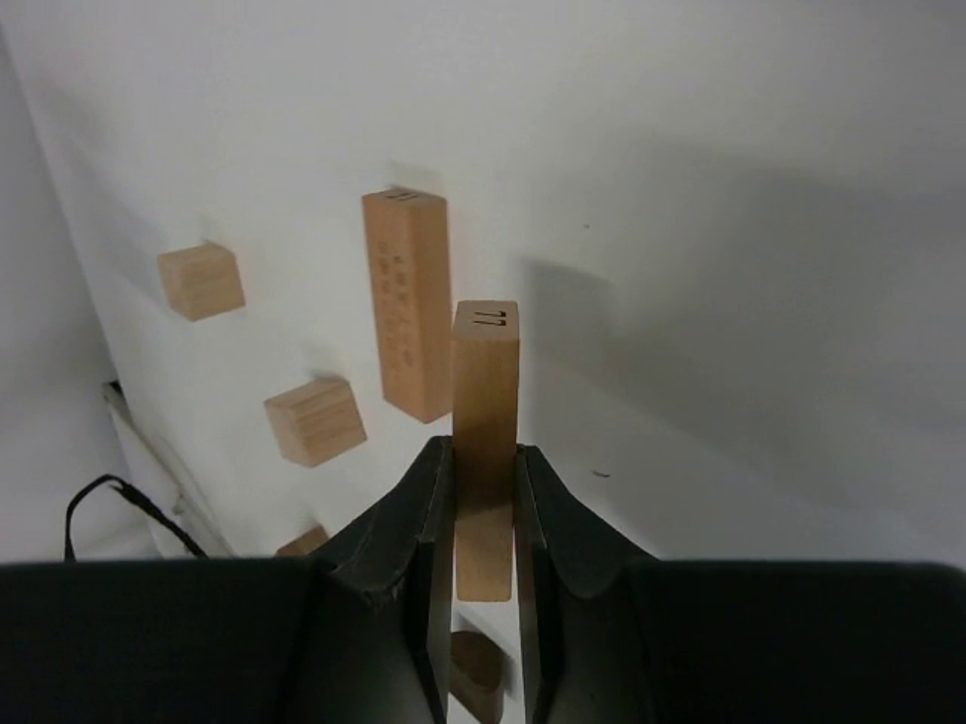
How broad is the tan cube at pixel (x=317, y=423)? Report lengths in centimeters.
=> 3.7 cm
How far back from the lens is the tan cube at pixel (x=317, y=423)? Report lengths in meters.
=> 0.256 m
